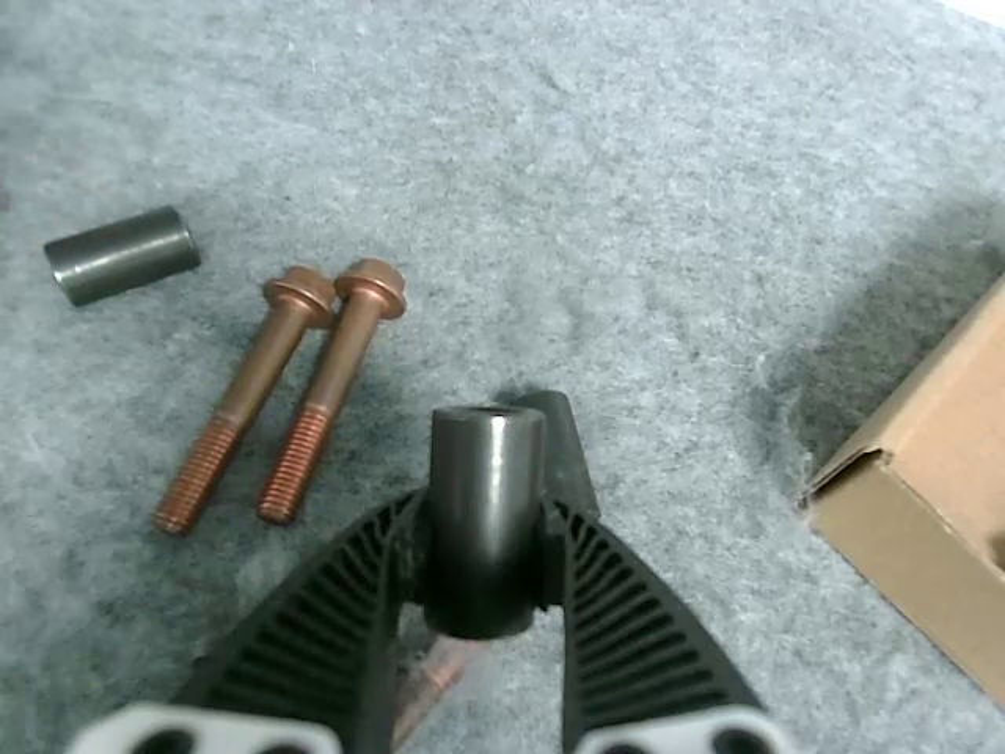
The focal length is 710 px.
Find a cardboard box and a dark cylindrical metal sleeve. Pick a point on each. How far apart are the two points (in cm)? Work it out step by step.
Cardboard box: at (908, 498), depth ≈ 15.5 cm
Dark cylindrical metal sleeve: at (99, 263), depth ≈ 17.8 cm
Gap in the image plane ≈ 19.8 cm
Depth gap = 17.8 − 15.5 = 2.3 cm
Total distance = √(gap in the image plane² + depth gap²) = √(19.8² + 2.3²) = 19.9 cm
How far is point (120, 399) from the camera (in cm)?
17.4
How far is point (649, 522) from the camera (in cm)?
18.0
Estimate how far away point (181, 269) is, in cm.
19.2
